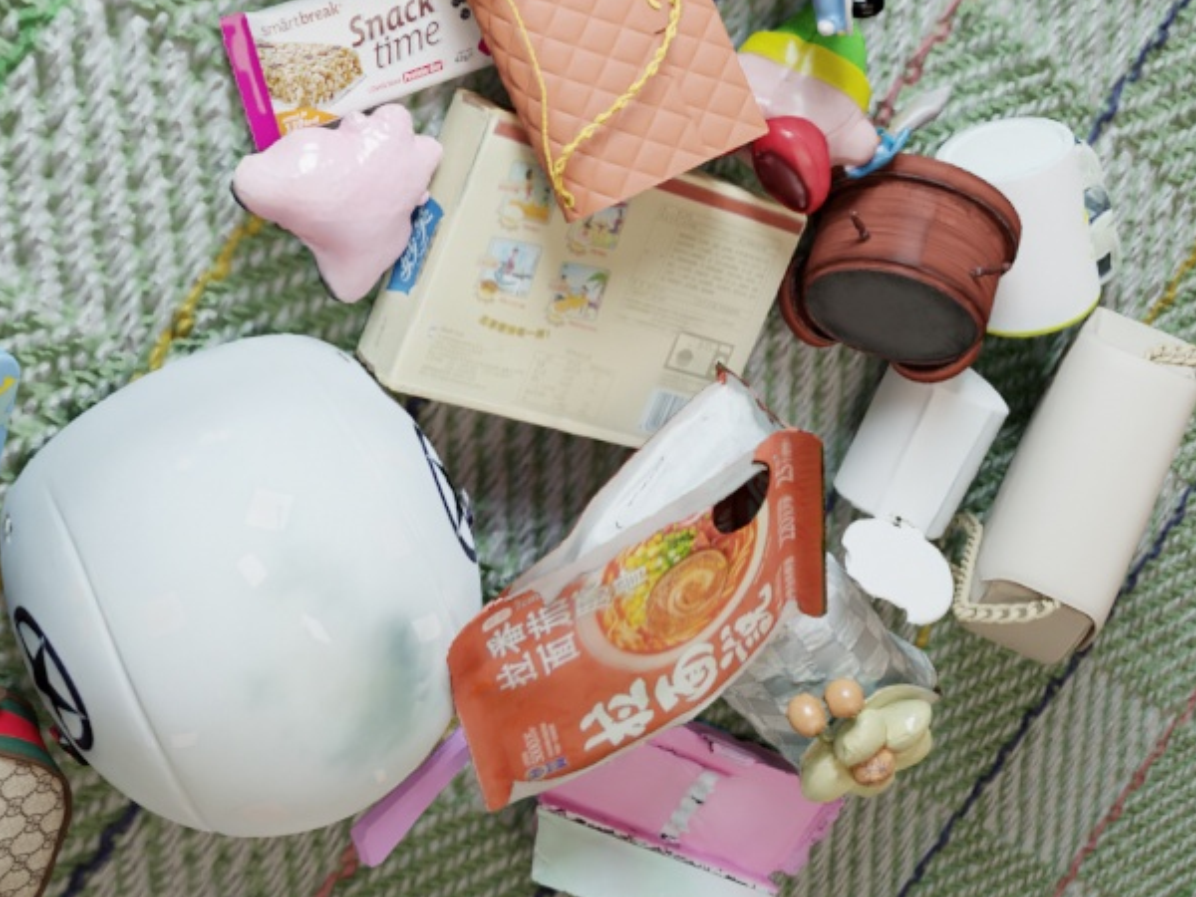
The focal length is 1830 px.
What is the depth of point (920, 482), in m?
1.04
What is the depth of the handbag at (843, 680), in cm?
110.5
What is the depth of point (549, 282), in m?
0.95
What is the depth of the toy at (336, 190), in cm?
89.6
